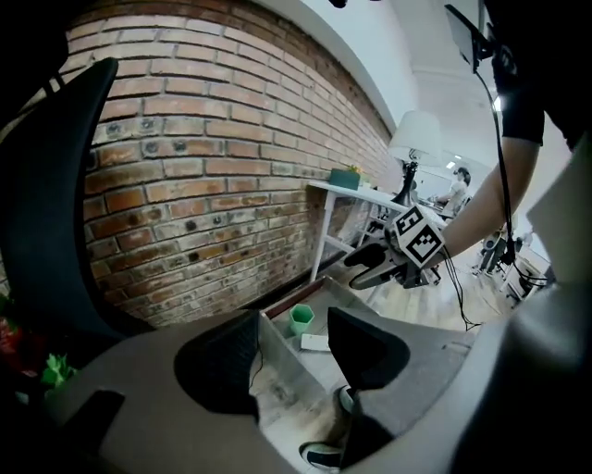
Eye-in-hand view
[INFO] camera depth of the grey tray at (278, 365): 37 cm.
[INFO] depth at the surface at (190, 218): 37 cm.
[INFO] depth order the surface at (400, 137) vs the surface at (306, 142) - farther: The surface at (306, 142).
